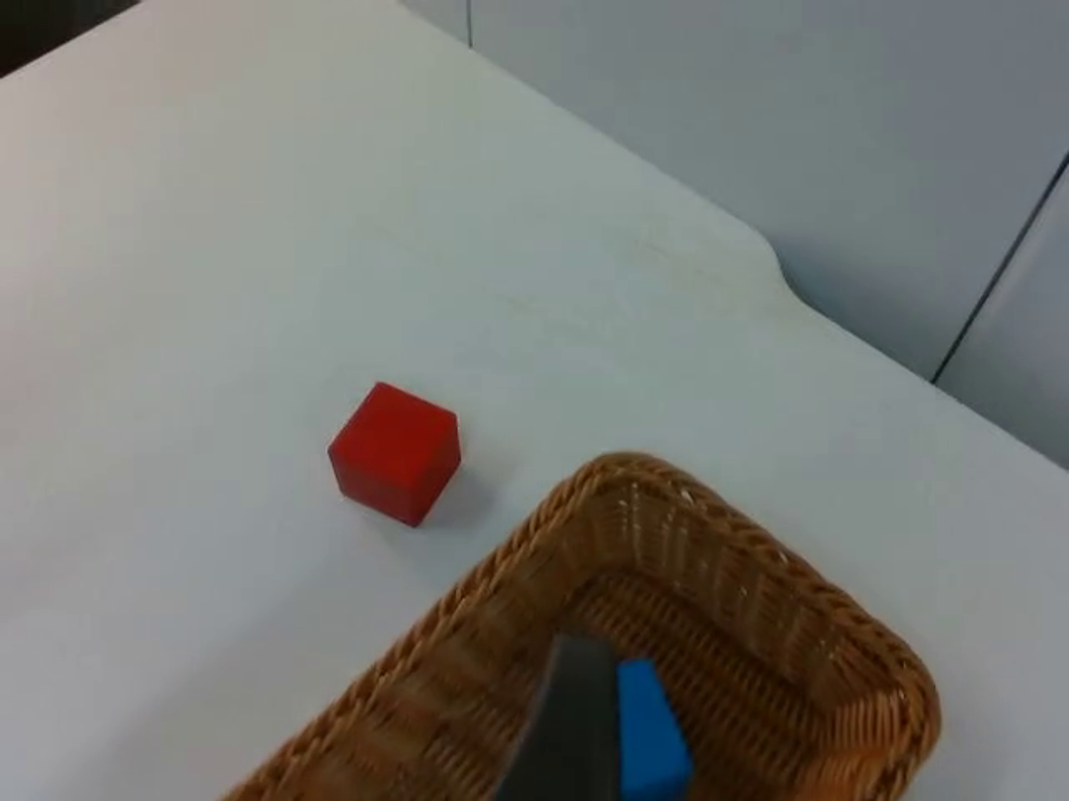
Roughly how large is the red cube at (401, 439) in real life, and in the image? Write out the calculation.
True size ≈ 6.3 cm
Endpoints: (369, 505), (422, 399)
Size in pixels = sqrt((422 - 369)^2 + (505 - 399)^2) = 119 px
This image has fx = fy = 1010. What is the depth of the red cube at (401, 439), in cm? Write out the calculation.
Distance from the camera = focal length * true size / size in pixels = 1010 * 6.3 / 119 = 53.5 cm
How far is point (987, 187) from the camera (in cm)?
52.5
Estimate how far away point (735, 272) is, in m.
0.64
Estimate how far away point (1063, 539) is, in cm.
54.6
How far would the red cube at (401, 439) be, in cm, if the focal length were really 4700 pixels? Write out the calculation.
Distance from the camera = focal length * true size / size in pixels = 4700 * 6.3 / 119 = 248.8 cm
